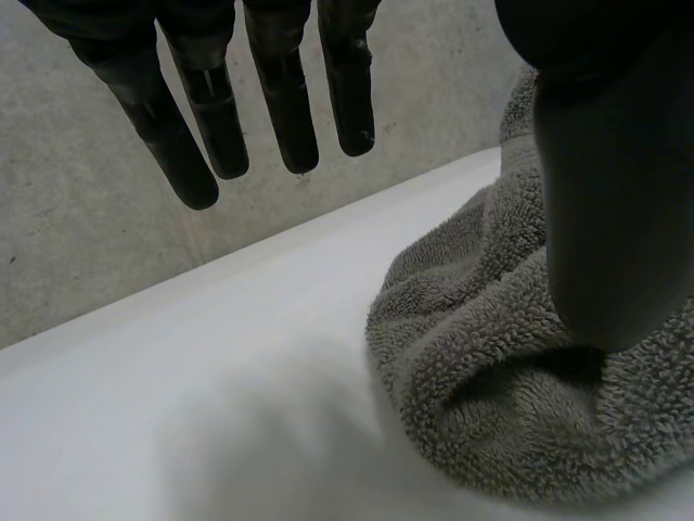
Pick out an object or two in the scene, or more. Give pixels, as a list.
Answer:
- towel (488, 370)

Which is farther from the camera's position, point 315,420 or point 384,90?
point 384,90

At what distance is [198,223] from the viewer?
25.45 inches

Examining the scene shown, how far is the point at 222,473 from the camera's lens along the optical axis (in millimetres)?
243

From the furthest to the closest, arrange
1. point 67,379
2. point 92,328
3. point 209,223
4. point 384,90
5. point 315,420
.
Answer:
1. point 384,90
2. point 209,223
3. point 92,328
4. point 67,379
5. point 315,420

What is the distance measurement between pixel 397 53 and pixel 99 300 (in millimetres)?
663

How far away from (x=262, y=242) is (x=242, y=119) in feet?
0.64

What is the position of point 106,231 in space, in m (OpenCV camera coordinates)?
(-0.333, -0.045, 0.584)

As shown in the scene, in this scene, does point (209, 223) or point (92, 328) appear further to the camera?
point (209, 223)

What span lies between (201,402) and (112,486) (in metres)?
0.07

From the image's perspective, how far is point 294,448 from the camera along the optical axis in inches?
9.77

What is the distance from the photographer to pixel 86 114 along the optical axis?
1.827ft

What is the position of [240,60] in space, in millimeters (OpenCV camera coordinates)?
(-167, -315, 654)

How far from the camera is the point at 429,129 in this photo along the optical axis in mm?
862

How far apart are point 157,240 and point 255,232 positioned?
0.15 m

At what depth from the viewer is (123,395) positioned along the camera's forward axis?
0.35 m

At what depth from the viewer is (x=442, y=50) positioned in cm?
85.9

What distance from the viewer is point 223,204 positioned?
0.66 metres
